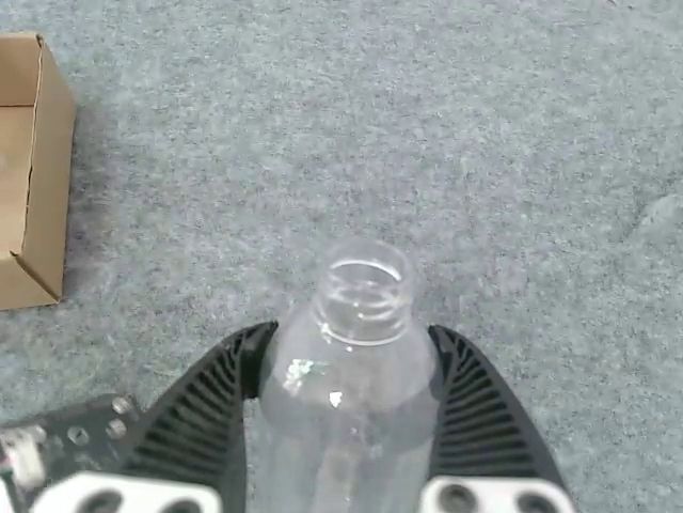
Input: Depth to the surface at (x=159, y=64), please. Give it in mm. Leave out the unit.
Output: 353
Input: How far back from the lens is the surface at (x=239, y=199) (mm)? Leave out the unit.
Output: 305
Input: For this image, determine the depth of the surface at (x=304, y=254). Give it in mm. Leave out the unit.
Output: 290
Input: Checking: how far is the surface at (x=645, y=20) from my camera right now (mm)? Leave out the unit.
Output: 420
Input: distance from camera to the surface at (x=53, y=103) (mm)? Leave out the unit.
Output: 281
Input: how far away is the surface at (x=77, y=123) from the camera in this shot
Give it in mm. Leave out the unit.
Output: 324
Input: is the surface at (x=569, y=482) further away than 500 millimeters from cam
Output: no
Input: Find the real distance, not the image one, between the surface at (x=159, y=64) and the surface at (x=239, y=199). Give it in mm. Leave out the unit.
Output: 134
